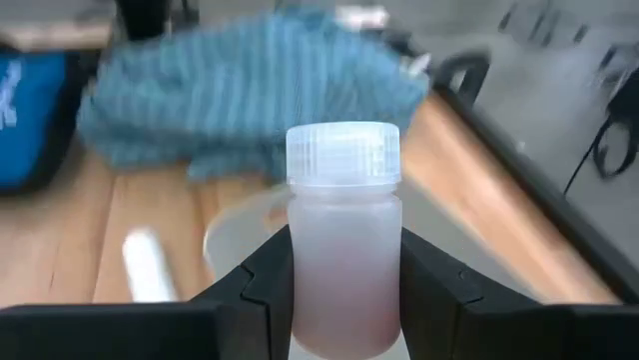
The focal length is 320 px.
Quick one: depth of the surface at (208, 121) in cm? About 25.6 centimetres
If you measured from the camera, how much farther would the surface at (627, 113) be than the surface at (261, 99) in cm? About 142.7 centimetres
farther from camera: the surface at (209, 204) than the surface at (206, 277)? Yes
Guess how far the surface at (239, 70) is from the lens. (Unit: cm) About 27.5 centimetres
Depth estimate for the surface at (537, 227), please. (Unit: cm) About 29.8 centimetres
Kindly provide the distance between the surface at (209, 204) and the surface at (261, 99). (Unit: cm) About 10.6 centimetres
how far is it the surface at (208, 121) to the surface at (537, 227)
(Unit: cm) About 30.7 centimetres
